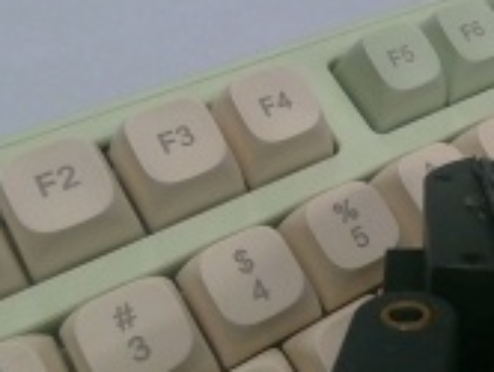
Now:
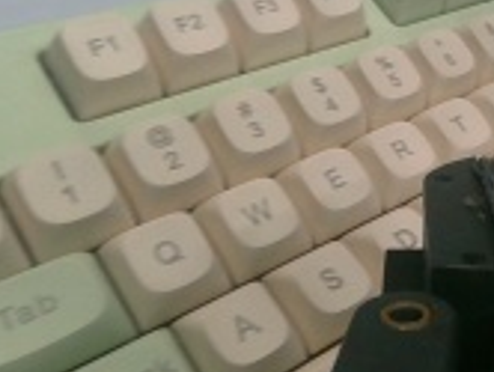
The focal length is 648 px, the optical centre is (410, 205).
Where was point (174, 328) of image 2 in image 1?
out of view
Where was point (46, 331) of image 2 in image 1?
out of view
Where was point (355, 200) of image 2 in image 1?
out of view
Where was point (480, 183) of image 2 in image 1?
on the gripper
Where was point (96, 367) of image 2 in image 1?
out of view
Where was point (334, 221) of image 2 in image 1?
out of view
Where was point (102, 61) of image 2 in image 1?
out of view
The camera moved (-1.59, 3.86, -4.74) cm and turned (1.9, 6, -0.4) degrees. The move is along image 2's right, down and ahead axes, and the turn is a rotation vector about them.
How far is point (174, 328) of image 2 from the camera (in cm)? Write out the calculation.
Same point in image 1: out of view, so can't triangulate
Depth by eye ≈ 11.2 cm
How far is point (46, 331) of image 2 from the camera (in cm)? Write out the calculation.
Same point in image 1: out of view, so can't triangulate
Depth by eye ≈ 10.1 cm
